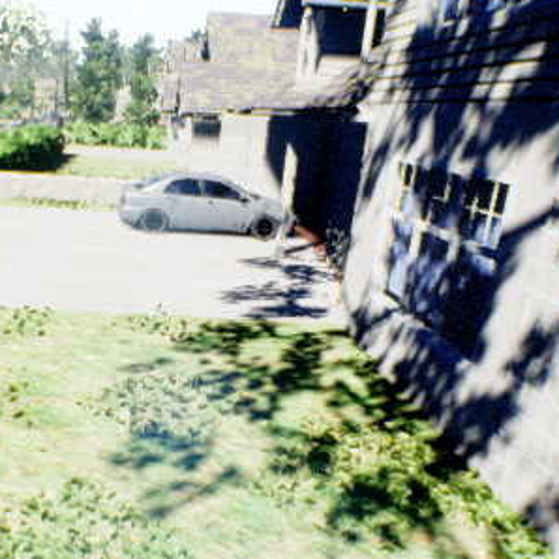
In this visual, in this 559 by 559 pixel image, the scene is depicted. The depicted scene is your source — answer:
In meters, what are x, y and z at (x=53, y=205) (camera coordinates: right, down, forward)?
(-7.46, -2.45, 18.79)

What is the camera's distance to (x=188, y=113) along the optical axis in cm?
2514

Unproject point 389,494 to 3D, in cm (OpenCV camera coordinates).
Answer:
(94, 196, 570)

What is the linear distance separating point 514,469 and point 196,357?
406cm

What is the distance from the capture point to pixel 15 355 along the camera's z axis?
7417 mm

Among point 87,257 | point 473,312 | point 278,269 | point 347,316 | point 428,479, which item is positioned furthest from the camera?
point 278,269

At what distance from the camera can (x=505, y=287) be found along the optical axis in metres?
6.17

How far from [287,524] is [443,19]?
650 cm

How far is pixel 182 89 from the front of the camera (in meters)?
25.9

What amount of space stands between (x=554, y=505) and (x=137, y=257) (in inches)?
389

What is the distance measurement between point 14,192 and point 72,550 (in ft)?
58.7

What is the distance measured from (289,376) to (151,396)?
6.61 feet

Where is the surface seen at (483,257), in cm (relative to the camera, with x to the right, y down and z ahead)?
(211, -22, 710)

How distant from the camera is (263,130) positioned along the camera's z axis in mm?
26047

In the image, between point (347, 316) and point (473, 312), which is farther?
point (347, 316)

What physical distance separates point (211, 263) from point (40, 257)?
378cm

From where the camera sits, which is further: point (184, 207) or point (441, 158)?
point (184, 207)

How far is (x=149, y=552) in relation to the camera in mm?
4406

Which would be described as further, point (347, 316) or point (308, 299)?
point (308, 299)

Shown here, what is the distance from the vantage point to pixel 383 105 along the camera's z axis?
30.2 ft

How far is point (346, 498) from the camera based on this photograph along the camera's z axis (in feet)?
18.3

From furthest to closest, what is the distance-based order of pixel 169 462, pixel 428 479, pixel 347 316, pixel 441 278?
1. pixel 347 316
2. pixel 441 278
3. pixel 428 479
4. pixel 169 462

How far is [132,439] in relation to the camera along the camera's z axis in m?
5.90
